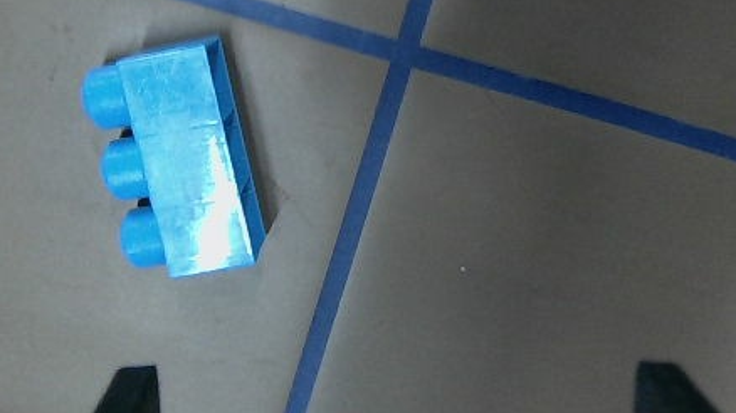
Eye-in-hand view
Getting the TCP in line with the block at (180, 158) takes 79 millimetres left and 14 millimetres up.
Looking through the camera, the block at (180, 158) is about 317 millimetres away.
